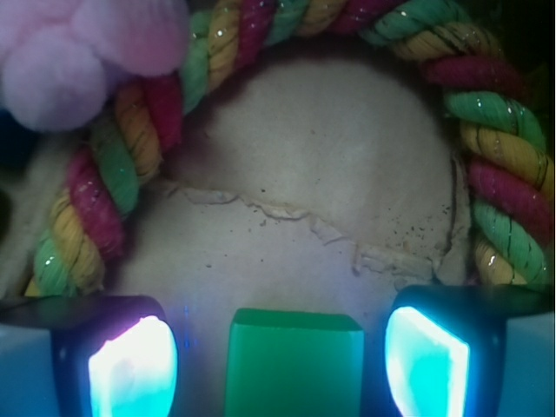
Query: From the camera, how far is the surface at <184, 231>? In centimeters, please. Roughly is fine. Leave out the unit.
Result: 8
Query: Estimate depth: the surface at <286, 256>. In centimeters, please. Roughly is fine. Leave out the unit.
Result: 8
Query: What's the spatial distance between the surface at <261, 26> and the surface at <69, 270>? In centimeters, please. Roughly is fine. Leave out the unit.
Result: 8
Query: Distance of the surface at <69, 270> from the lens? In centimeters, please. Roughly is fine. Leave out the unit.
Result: 7
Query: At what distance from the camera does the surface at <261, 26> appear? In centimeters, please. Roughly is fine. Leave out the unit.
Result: 7
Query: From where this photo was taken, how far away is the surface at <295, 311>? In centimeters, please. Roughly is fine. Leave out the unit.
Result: 7
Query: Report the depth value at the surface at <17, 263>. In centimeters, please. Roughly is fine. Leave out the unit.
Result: 8
